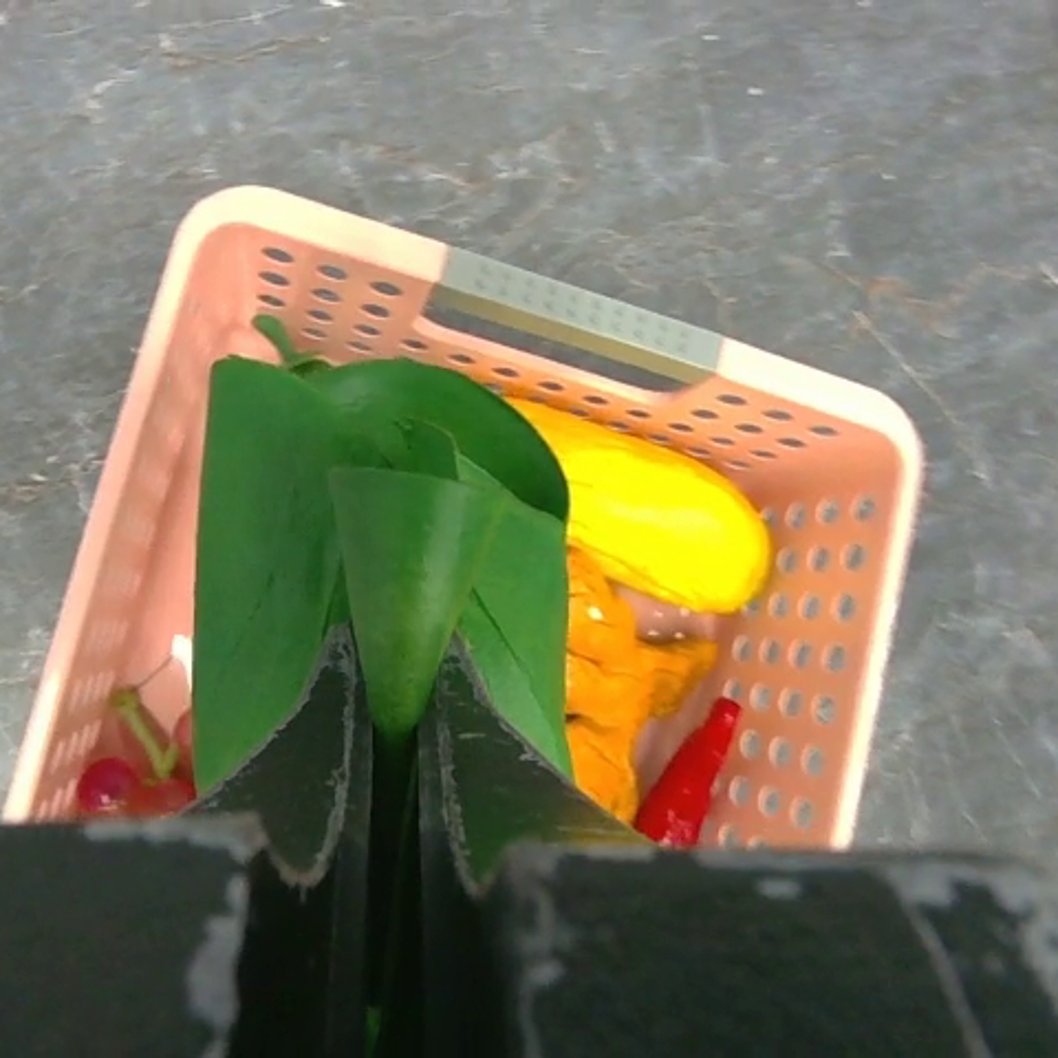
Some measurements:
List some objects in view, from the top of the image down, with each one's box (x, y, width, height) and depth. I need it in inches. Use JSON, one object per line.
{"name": "pink plastic basket", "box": [4, 187, 917, 659], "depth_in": 11.2}
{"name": "yellow toy vegetable", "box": [509, 399, 262, 214], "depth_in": 11.4}
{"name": "yellow toy vegetable", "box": [566, 547, 150, 277], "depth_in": 11.7}
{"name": "red chili pepper", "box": [635, 699, 108, 147], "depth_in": 11.9}
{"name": "red cherry", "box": [75, 756, 68, 60], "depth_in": 10.7}

